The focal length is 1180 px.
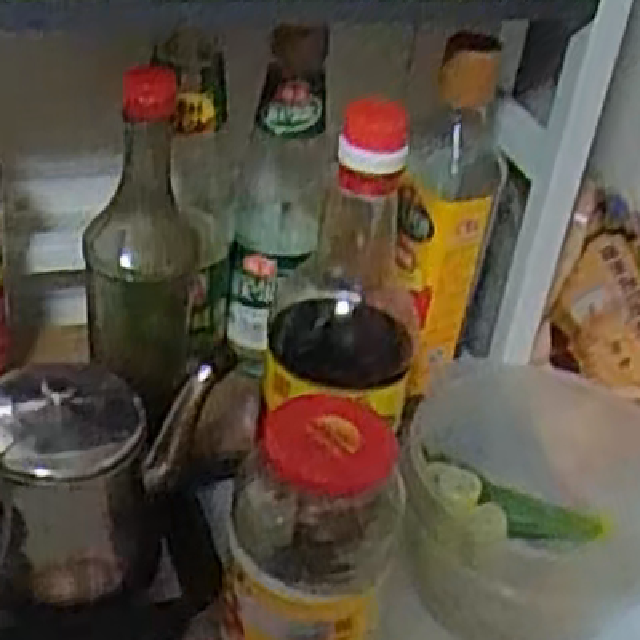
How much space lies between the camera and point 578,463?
729mm

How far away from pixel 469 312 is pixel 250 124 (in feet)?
0.58

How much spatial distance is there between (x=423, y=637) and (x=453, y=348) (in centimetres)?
17.7

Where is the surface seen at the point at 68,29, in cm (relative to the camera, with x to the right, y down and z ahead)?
(-12.4, -14.3, 57.5)

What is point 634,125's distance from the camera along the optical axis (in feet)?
2.59

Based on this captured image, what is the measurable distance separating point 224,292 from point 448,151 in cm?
16.3

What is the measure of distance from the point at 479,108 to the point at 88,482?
299mm

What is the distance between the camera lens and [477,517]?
63.0cm

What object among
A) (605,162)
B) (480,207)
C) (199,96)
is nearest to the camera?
(199,96)

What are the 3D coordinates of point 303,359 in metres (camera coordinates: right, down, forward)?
(-0.009, 0.021, 0.632)

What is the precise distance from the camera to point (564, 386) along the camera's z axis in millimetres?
713

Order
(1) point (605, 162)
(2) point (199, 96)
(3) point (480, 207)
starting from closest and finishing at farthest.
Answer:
(2) point (199, 96), (3) point (480, 207), (1) point (605, 162)

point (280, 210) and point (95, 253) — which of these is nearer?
point (95, 253)

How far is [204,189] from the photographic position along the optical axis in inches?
29.67

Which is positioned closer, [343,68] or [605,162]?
[343,68]

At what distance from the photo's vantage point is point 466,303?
0.73 m

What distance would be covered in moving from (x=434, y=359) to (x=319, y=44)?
204 millimetres

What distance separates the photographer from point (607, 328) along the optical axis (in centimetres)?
72.9

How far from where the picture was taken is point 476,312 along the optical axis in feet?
2.40

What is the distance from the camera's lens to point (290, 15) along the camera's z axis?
0.61m

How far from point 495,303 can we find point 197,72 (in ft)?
0.77

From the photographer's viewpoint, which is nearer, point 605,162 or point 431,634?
point 431,634

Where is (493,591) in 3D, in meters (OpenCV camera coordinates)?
(0.093, 0.147, 0.647)
